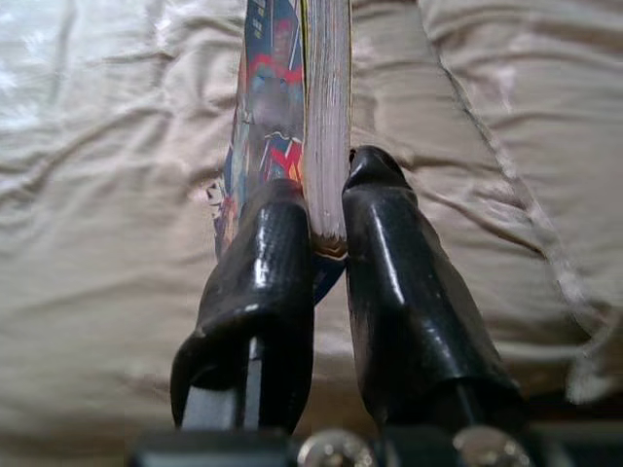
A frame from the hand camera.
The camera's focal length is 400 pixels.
### How far is the spot at <558, 284> from where the picture was taken?
[A] 24.8 cm [B] 37.9 cm
[B]

### How far is the spot at <357, 205> from where the picture was taken?
[A] 7.4 cm [B] 14.6 cm
[A]

### How far is the spot at <492, 90> from where the picture was taken?
[A] 48.1 cm [B] 23.1 cm
[A]

### How far is the spot at <420, 130> from where the picture was taken?
[A] 52.4 cm [B] 97.8 cm [C] 28.0 cm [D] 182.8 cm
[A]

### How far is the spot at <481, 72> from where the picture was taken?
[A] 50.1 cm [B] 99.7 cm
[A]

